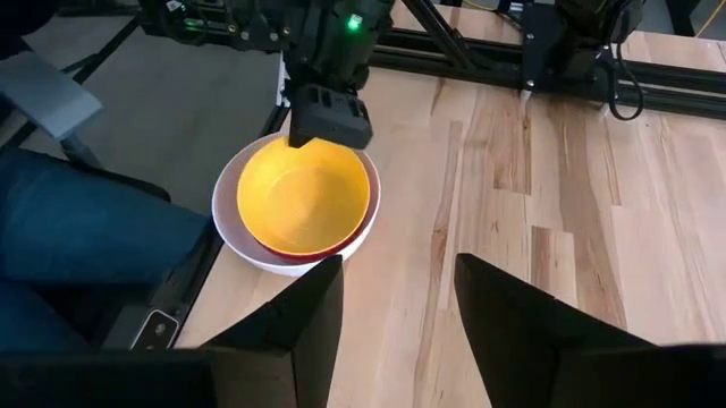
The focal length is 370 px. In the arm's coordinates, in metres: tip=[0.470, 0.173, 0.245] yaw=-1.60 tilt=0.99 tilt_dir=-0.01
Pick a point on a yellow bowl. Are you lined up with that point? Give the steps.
Yellow bowl: at (303, 187)
Going straight down, the gripper lands at: (393, 400)
Error right in the picture ≈ -0.090 m
Error up in the picture ≈ 0.202 m
Picture right, in the arm's axes = (cos(yaw), sin(yaw)) = (cos(-1.60), sin(-1.60)) = (-0.029, -1.000)
Picture up, in the arm's axes = (-sin(yaw), cos(yaw)) = (1.000, -0.029)
Move = error right × picture right + error up × picture up = -0.090 × (-0.029, -1.000) + 0.202 × (1.000, -0.029) = (0.205, 0.084) m
New position = tip + move = (0.470, 0.173) + (0.205, 0.084) = (0.675, 0.257) m
Length of the move = √(0.205² + 0.084²) = 0.222 m
Lined up (within 0.02 m)? 0.222 ≥ 0.02, so no
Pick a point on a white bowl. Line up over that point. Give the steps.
White bowl: at (268, 261)
Going straight down, the gripper lands at: (393, 400)
Error right in the picture ≈ -0.105 m
Error up in the picture ≈ 0.100 m
Picture right, in the arm's axes = (cos(yaw), sin(yaw)) = (cos(-1.60), sin(-1.60)) = (-0.029, -1.000)
Picture up, in the arm's axes = (-sin(yaw), cos(yaw)) = (1.000, -0.029)
Move = error right × picture right + error up × picture up = -0.105 × (-0.029, -1.000) + 0.100 × (1.000, -0.029) = (0.103, 0.102) m
New position = tip + move = (0.470, 0.173) + (0.103, 0.102) = (0.573, 0.275) m
Length of the move = √(0.103² + 0.102²) = 0.145 m
Lined up to begin with (within 0.02 m)? 0.145 ≥ 0.02, so no
